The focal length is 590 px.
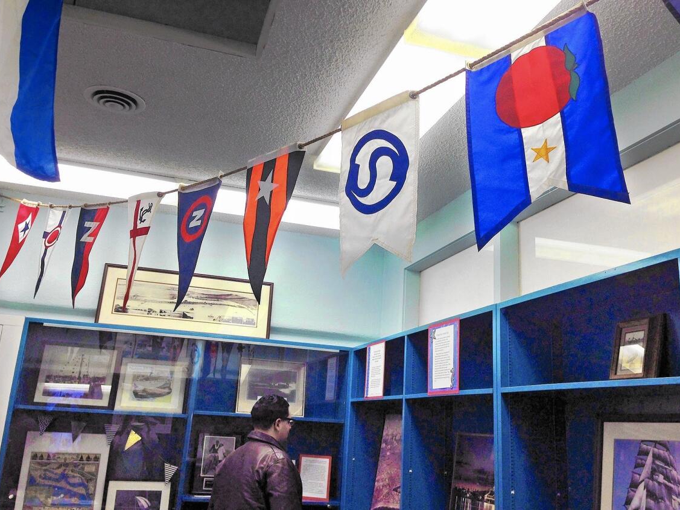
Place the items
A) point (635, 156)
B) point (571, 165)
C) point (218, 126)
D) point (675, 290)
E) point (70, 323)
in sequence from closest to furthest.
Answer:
point (571, 165) < point (675, 290) < point (635, 156) < point (218, 126) < point (70, 323)

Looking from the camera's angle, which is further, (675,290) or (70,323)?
(70,323)

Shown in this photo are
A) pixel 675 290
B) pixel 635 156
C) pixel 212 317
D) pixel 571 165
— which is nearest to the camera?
pixel 571 165

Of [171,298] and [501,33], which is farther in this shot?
[171,298]

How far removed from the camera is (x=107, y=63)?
2.55 m

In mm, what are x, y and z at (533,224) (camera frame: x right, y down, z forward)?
(990, -158, 3035)

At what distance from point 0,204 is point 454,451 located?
3.41 metres

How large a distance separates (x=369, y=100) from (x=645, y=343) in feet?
4.98

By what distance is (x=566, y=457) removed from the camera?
2346 mm

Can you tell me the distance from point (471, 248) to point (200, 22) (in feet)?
6.74

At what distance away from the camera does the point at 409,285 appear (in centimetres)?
427

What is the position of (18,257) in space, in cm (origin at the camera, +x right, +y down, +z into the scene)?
(-221, 2, 408)

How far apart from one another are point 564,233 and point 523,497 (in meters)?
1.20

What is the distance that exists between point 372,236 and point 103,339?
255cm

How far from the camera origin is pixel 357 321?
4644 mm

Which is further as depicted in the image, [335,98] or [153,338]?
[153,338]

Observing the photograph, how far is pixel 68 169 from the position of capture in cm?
378

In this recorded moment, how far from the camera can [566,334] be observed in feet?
8.02

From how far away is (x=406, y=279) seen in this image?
4.27 m

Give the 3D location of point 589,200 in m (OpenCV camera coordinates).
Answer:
(1.11, -0.24, 2.64)

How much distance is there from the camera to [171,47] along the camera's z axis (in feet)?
7.86

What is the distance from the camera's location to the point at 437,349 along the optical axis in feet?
9.28

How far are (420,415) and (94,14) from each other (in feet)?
7.84
